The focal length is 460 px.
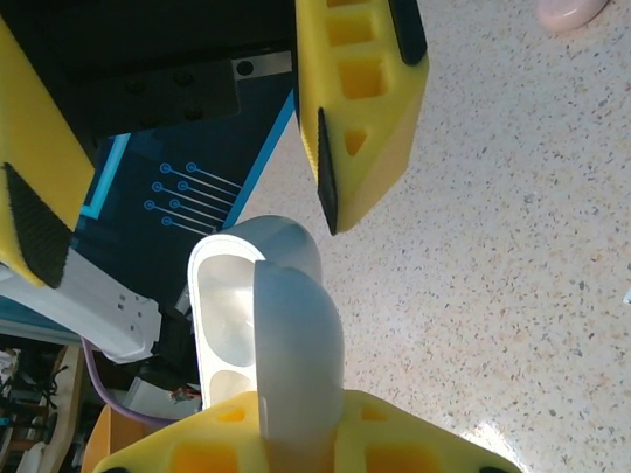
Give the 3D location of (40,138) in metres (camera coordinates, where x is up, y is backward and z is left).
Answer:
(0.024, -0.108, 0.067)

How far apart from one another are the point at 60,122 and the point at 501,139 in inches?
12.38

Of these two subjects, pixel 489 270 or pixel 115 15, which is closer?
pixel 115 15

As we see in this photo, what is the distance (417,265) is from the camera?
0.38 meters

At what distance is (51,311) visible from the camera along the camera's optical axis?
39.6 cm

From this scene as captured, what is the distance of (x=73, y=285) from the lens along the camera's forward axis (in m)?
0.41

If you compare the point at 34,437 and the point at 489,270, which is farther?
the point at 34,437

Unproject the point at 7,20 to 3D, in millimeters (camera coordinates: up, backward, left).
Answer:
(52, -107, 74)

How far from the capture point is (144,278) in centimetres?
83.8

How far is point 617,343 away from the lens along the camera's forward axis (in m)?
0.24

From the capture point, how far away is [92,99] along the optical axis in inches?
5.70

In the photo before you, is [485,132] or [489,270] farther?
[485,132]

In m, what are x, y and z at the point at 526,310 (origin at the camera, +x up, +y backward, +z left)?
(-0.047, -0.292, -0.133)

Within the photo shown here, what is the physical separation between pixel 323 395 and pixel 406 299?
0.32 metres

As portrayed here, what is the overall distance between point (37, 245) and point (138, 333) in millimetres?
422

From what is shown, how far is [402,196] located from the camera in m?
0.43

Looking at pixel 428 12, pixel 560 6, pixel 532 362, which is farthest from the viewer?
pixel 428 12

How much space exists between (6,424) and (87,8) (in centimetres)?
219.4

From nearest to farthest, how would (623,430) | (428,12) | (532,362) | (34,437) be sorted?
(623,430)
(532,362)
(428,12)
(34,437)

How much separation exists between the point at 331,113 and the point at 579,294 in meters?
0.23

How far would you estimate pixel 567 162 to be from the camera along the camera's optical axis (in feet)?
0.99

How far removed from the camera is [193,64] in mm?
144

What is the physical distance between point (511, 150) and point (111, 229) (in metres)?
0.66
